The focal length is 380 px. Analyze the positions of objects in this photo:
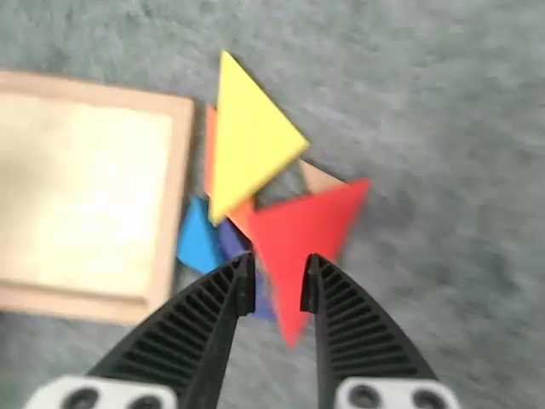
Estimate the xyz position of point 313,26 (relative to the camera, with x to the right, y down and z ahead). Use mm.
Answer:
(19, -104, 224)

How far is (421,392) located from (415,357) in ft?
0.035

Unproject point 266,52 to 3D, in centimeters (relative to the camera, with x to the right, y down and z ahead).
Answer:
(-0.8, -8.8, 22.3)

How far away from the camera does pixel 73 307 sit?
202 millimetres

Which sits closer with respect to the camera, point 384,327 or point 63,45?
point 384,327

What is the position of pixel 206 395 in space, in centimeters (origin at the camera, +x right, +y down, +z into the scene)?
(-1.6, 4.2, 8.5)

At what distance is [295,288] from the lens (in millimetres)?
195

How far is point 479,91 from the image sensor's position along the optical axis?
8.75 inches

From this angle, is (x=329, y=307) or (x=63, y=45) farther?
(x=63, y=45)

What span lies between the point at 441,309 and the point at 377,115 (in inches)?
4.46

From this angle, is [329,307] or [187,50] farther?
[187,50]

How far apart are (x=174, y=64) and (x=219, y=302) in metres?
0.163

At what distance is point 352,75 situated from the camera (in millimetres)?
222

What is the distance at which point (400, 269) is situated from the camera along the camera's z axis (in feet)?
0.695

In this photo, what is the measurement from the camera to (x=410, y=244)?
8.39 inches

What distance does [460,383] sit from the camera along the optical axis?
207mm

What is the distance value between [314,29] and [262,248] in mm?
131

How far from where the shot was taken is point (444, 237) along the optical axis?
8.41 inches

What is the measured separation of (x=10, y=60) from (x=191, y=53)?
10.5cm

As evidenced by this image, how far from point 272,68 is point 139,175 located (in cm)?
9.7

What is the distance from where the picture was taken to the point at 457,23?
226 mm
